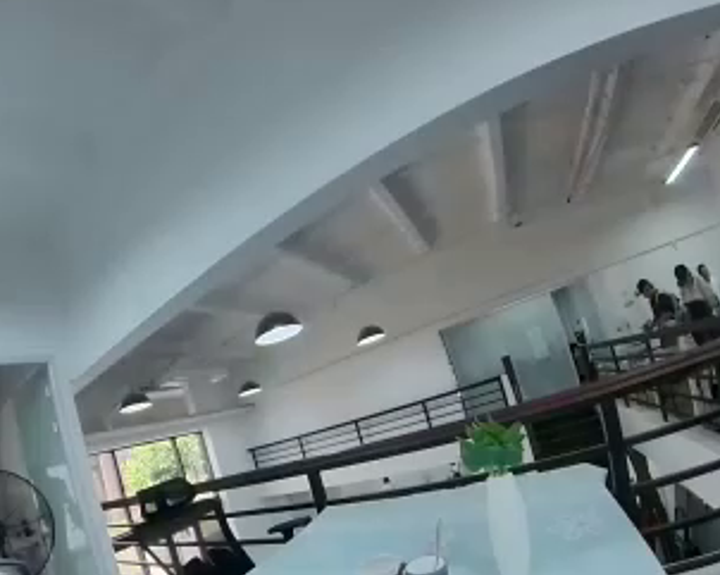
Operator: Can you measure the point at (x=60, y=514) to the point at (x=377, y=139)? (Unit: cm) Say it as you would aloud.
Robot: Three hundred seventy-five centimetres
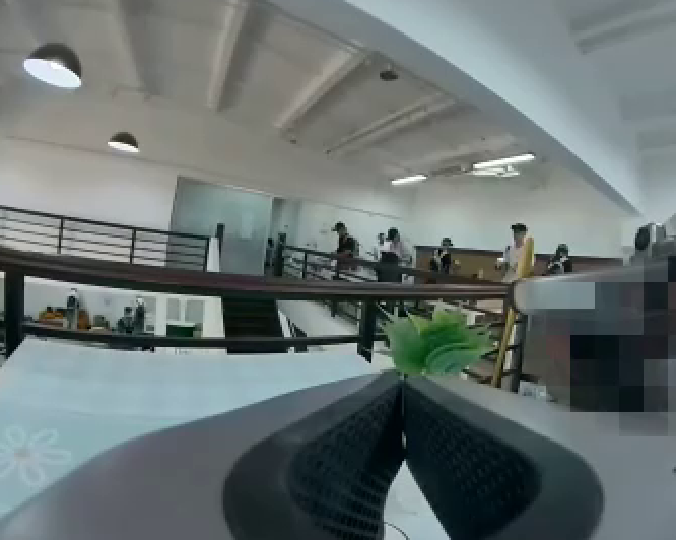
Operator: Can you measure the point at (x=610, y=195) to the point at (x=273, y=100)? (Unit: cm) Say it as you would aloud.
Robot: Five hundred seventy-three centimetres
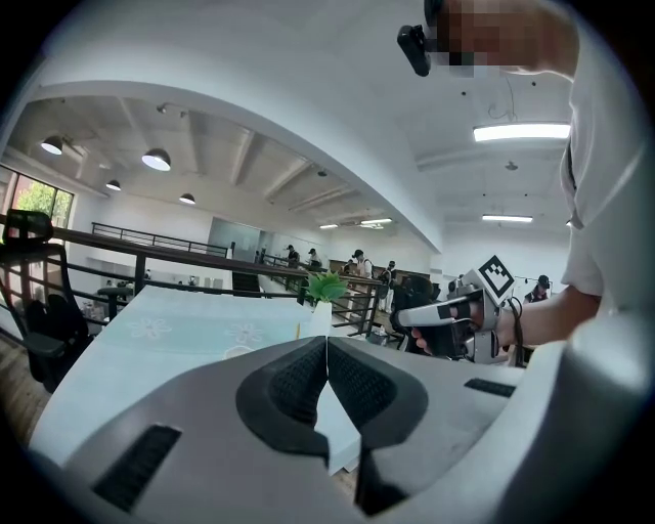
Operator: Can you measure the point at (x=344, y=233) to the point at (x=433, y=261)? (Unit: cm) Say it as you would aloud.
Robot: Three hundred sixty-six centimetres
